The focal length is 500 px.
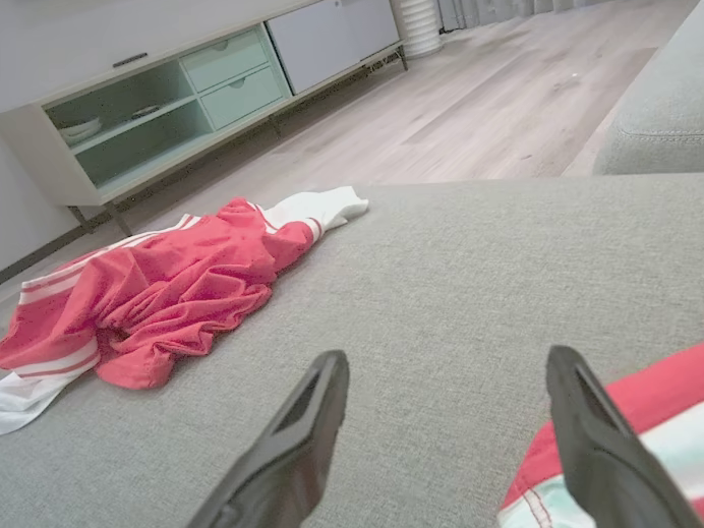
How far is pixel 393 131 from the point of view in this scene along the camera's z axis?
2158 millimetres

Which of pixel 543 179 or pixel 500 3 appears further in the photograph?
pixel 500 3

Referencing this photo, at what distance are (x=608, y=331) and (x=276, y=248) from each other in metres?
0.26

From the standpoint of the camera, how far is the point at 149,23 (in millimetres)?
2480

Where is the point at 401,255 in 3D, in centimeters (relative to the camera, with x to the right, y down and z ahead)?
(3.6, -0.6, 36.9)

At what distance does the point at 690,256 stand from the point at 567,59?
239.8 centimetres

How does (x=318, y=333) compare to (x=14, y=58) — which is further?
(x=14, y=58)

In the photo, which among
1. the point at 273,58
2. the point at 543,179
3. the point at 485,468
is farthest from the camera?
the point at 273,58

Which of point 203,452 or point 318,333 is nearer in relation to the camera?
point 203,452

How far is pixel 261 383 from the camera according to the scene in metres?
0.30

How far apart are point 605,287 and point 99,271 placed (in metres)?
0.35

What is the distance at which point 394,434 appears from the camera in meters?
0.23

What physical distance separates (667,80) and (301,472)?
0.70m

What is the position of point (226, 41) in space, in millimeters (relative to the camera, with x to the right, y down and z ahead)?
(-506, -918, 2308)

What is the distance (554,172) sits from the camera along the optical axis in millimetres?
1329

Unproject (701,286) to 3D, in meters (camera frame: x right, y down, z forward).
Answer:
(0.172, 0.009, 0.223)

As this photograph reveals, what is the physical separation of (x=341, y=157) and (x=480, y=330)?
1.88m

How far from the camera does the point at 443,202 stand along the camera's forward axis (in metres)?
0.44

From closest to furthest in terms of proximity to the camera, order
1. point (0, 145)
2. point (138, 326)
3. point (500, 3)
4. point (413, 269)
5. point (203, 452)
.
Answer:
point (203, 452), point (413, 269), point (138, 326), point (0, 145), point (500, 3)

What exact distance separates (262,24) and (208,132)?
21.79 inches

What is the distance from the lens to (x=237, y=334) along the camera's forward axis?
359 millimetres

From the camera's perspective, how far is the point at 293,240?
0.41 meters

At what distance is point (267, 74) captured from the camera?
2.46 m
